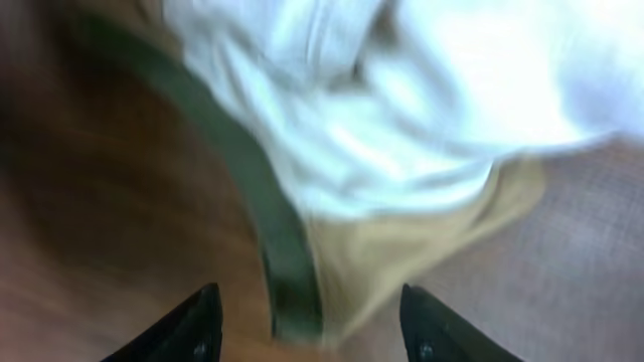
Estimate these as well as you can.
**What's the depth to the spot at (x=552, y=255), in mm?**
128 millimetres

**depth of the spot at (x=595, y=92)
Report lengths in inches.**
4.3 inches

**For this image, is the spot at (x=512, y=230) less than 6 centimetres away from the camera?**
no

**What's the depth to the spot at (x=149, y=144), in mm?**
138 millimetres

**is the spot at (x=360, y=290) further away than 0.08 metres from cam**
yes

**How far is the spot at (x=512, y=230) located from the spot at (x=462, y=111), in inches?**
2.1 inches

